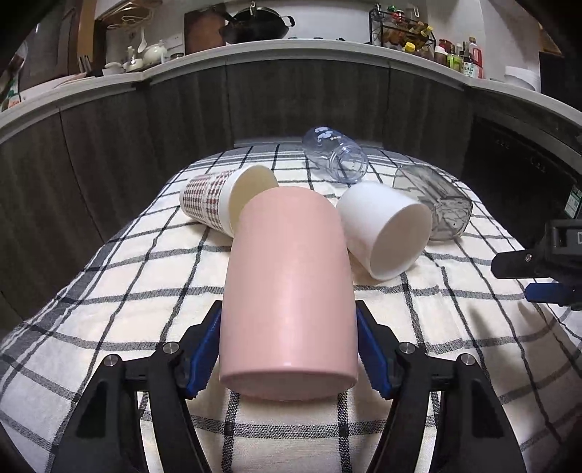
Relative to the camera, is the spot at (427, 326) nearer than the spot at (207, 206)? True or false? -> true
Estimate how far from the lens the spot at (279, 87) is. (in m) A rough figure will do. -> 0.65 m
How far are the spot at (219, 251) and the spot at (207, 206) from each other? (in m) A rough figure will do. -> 0.04 m
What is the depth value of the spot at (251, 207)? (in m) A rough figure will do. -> 0.13 m
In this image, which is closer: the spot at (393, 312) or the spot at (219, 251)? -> the spot at (393, 312)
